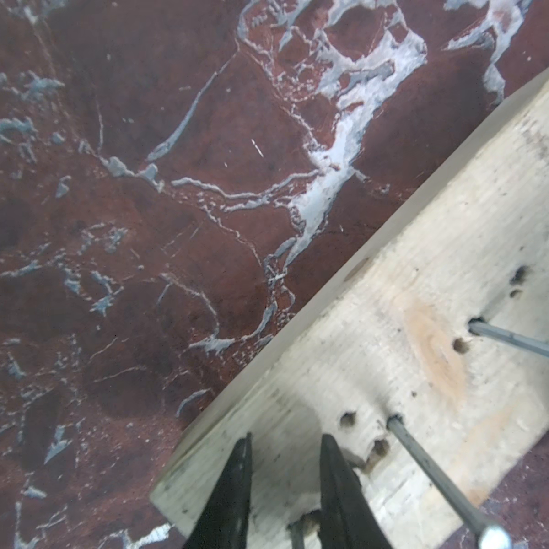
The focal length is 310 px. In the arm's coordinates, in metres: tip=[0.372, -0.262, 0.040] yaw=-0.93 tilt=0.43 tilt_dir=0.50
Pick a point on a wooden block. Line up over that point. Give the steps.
Wooden block: at (465, 284)
Going straight down, the gripper lands at: (284, 441)
Offset right in the picture ~ 0.058 m
Offset up in the picture ~ 0.046 m
Picture right, in the arm's axes = (cos(yaw), sin(yaw)) = (cos(-0.93), sin(-0.93)) = (0.598, -0.802)
Picture up, in the arm's axes = (-sin(yaw), cos(yaw)) = (0.802, 0.598)
Move = offset right * picture right + offset up * picture up = 0.058 * (0.598, -0.802) + 0.046 * (0.802, 0.598) = (0.072, -0.019) m
Target = tip + move = (0.372, -0.262) + (0.072, -0.019) = (0.444, -0.281) m
Distance to move = sqrt(0.072**2 + (-0.019)**2) = 0.074 m
Lined up before moving (within 0.02 m)? 0.074 >= 0.02, so no
